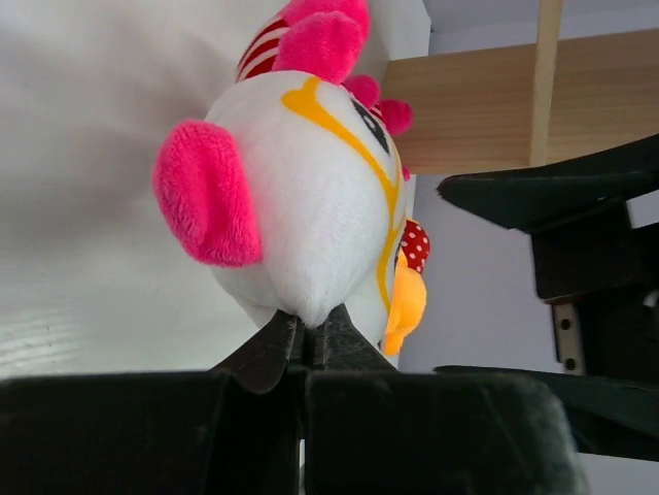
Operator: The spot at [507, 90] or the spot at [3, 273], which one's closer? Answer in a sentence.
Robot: When the spot at [3, 273] and the spot at [507, 90] are compared by distance to the camera, the closer is the spot at [3, 273].
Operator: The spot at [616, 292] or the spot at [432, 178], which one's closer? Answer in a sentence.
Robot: When the spot at [432, 178] and the spot at [616, 292] are compared by distance to the camera, the closer is the spot at [616, 292].
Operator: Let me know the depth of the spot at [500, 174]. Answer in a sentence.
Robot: Looking through the camera, the spot at [500, 174] is about 17.9 cm away.
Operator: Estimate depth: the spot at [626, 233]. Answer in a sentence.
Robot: The spot at [626, 233] lies at roughly 18.5 cm from the camera.
